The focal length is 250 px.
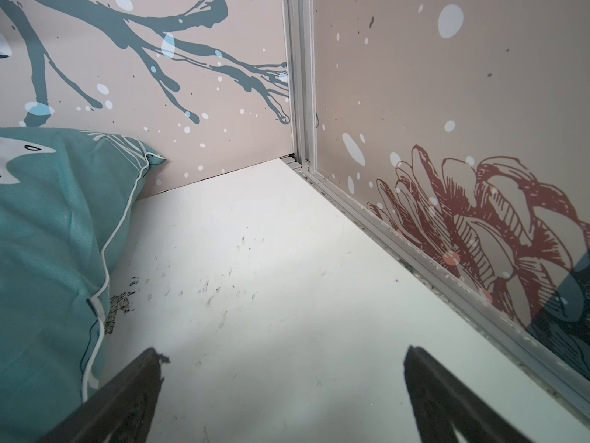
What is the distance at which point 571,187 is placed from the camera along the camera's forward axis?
191 millimetres

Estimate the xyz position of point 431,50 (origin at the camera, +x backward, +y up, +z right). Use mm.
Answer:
(-245, 155, 131)

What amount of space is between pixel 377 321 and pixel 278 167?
0.319 meters

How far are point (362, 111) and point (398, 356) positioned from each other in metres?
0.295

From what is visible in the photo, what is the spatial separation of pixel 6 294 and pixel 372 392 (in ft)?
0.757

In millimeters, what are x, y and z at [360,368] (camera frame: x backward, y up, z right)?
(-196, -106, 51)

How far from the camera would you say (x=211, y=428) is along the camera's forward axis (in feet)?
0.558

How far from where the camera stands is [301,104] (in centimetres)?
47.4

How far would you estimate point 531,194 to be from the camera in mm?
215

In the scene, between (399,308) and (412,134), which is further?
(412,134)

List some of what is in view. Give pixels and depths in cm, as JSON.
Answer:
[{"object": "teal pillowcase", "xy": [9, 249], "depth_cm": 13.7}]

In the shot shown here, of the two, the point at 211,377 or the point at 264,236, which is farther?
the point at 264,236

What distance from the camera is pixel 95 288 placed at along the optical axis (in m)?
0.173

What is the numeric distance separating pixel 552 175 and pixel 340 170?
0.294 metres

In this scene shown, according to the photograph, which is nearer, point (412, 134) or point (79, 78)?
point (412, 134)

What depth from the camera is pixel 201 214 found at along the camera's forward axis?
0.369m

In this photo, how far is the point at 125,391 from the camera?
0.071m

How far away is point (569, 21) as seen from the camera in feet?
0.540
